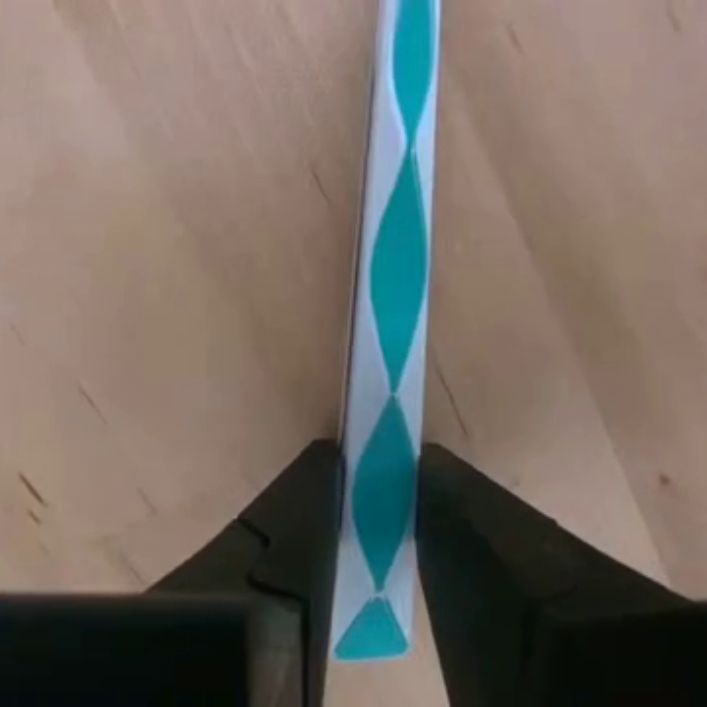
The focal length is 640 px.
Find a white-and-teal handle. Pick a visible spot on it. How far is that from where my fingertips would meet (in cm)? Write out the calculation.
Where the fingertips would meet: pixel (389, 466), depth ≈ 10.9 cm
White-and-teal handle: pixel (374, 607), depth ≈ 9.9 cm
Forward = object depth - fingertip depth = 9.9 - 10.9 = -1.0 cm
Right of the fingertips ≈ -0.3 cm
Down from the fingertips ≈ 2.0 cm
Straight-line distance = sqrt(forward^2 + right^2 + down^2) = sqrt((-1.0)^2 + (-0.3)^2 + 2.0^2) = 2.3 cm
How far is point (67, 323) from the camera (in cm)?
10.4
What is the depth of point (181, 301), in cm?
10.1
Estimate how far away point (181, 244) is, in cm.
9.8
